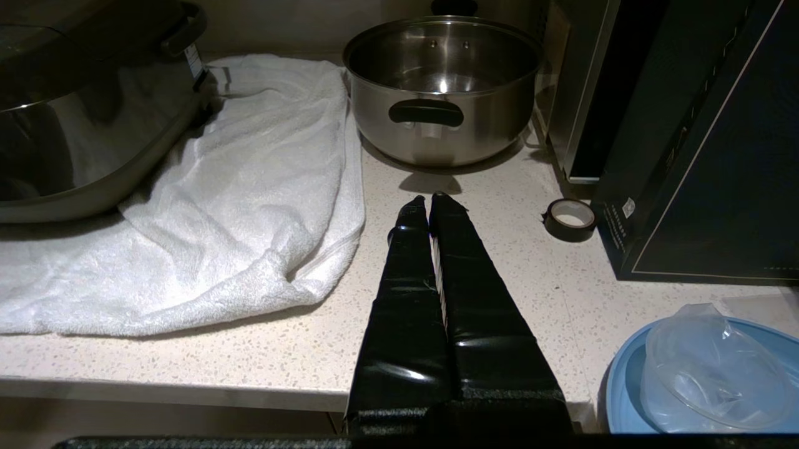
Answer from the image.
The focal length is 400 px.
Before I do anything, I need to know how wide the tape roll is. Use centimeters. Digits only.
5
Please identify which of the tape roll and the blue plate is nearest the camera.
blue plate
